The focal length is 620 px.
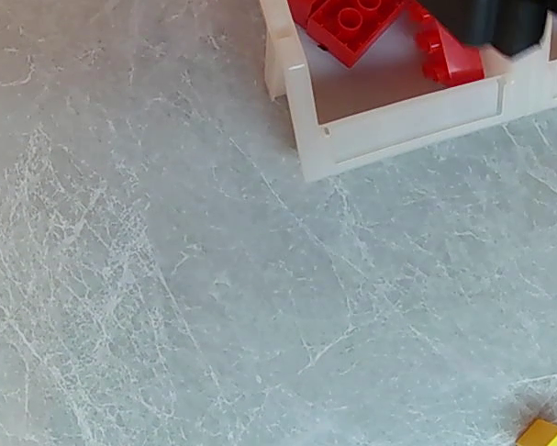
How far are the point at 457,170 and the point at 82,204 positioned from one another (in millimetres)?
202

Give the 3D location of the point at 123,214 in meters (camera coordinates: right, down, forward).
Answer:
(-0.081, -0.004, 0.314)

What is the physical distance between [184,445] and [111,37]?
22.3 centimetres

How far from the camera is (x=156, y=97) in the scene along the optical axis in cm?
32.2

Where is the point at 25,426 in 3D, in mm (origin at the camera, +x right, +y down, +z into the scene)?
(-138, 111, 298)

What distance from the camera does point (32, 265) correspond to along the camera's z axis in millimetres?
309

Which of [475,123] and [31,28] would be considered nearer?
[475,123]

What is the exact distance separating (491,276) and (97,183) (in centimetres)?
21.5

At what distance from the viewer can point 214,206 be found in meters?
0.317

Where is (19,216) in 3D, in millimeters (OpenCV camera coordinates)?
(-140, -2, 311)

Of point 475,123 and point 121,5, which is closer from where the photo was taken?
point 475,123

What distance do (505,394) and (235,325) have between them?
5.90 inches

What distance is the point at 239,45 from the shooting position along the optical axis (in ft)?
1.072

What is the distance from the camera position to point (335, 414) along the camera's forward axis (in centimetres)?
30.7

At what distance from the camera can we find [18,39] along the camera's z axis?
32.3 centimetres

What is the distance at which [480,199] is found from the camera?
1.059 feet

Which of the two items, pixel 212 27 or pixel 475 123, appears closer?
pixel 475 123

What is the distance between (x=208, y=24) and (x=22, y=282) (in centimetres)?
17.3

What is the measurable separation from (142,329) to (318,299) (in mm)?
92

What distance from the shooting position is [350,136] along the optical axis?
28.1 cm

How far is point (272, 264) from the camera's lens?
314 millimetres
